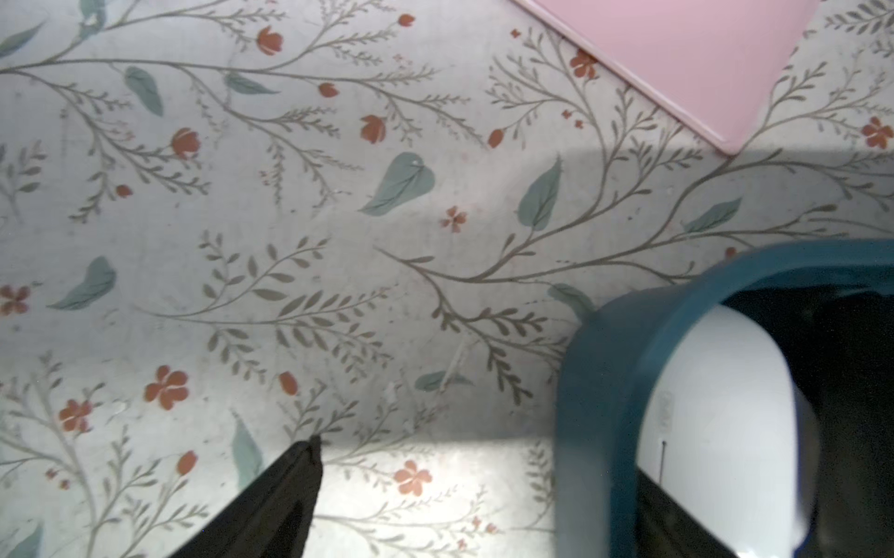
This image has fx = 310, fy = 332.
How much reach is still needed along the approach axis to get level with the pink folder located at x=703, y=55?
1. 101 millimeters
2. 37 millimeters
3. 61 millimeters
1. 101 millimeters
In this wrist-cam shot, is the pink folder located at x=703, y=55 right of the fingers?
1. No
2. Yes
2. Yes
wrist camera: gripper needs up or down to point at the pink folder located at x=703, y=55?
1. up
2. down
1. up
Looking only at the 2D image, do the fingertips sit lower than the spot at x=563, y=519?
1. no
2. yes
1. no
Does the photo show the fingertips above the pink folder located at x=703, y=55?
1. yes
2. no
2. no
